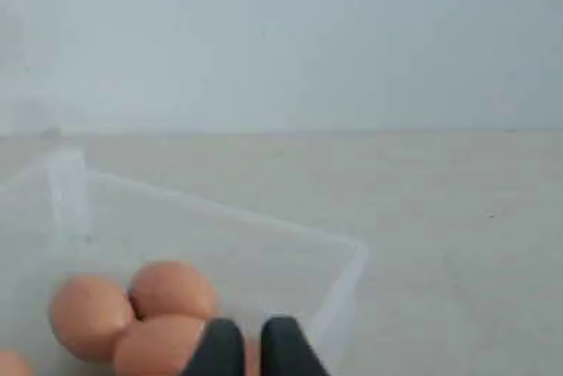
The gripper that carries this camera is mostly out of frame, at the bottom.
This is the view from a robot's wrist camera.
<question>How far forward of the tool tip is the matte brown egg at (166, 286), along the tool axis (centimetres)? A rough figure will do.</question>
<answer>Around 25 cm</answer>
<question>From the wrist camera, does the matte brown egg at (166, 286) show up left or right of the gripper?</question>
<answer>Left</answer>
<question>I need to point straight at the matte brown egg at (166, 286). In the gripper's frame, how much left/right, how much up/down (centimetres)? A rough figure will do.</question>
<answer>5 cm to the left, then 12 cm down</answer>
